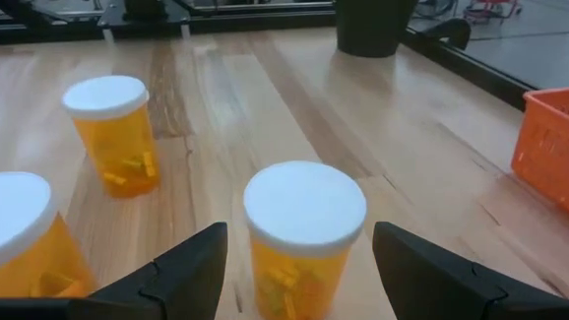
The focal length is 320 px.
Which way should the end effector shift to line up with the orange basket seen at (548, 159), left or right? The side of the gripper that the orange basket seen at (548, 159) is on is the right.
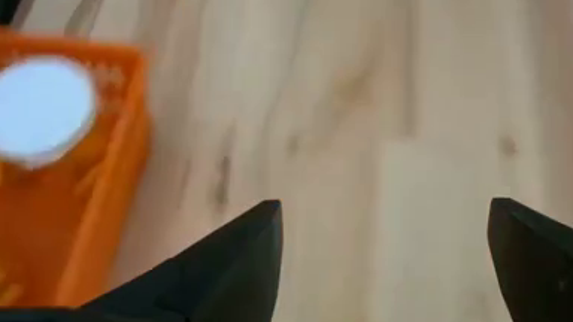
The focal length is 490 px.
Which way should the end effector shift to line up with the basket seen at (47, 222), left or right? The side of the gripper that the basket seen at (47, 222) is on is the left.
